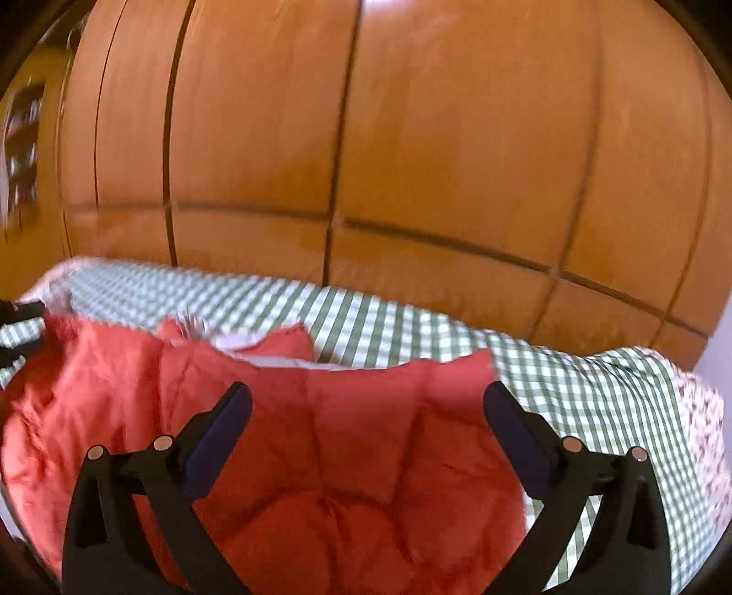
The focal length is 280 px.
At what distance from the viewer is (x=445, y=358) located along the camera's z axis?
0.39 meters

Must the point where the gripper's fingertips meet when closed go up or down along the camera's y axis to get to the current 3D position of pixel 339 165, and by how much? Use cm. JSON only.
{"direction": "up", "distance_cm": 24.9}

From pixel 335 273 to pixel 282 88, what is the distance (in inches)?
13.23

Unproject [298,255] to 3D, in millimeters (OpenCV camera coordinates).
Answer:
(-112, -91, 487)

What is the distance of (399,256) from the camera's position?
45.0 cm

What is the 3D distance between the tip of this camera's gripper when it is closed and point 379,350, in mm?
262

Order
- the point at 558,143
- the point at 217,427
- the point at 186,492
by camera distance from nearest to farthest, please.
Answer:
the point at 186,492 → the point at 217,427 → the point at 558,143

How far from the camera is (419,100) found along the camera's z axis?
307 mm

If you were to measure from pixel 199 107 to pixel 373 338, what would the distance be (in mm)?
516

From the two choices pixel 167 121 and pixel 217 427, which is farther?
pixel 167 121

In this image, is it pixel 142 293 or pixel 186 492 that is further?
pixel 142 293

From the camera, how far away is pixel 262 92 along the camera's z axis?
0.33 metres

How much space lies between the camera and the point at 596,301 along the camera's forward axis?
39.5cm

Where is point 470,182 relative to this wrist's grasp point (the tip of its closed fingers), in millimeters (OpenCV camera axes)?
(159, -216, 227)

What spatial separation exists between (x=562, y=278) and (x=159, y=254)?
2.816 ft

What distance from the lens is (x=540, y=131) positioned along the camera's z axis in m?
0.28

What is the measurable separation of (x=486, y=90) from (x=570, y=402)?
484 millimetres

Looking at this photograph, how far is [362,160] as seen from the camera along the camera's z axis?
1.227ft

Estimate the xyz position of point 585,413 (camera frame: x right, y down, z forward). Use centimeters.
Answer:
(35.9, 17.2, 31.2)

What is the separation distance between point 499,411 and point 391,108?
1.305ft

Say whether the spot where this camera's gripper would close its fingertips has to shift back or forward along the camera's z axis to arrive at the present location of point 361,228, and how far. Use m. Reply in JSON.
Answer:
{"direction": "forward", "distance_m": 0.307}

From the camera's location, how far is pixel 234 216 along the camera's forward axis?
46.3 centimetres

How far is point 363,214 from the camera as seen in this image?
16.61 inches

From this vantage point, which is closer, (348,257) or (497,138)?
(497,138)

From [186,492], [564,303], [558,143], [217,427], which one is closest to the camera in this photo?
[186,492]

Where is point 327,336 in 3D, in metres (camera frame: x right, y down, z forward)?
(-0.049, 0.044, 0.401)

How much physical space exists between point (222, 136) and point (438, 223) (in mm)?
400
